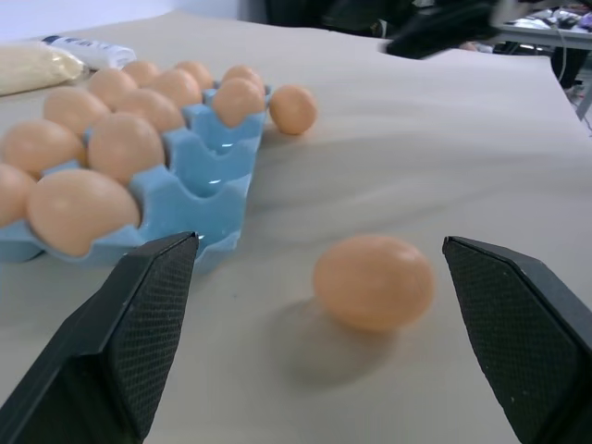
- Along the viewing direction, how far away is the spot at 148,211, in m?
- Approx. 0.174 m
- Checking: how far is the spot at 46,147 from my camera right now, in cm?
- Approx. 18.7 cm
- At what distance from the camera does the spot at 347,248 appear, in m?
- Approx. 0.152 m
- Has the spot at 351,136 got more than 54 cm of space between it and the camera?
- No
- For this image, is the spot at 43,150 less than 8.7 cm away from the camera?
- No
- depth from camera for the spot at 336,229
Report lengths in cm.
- Approx. 21.1 cm
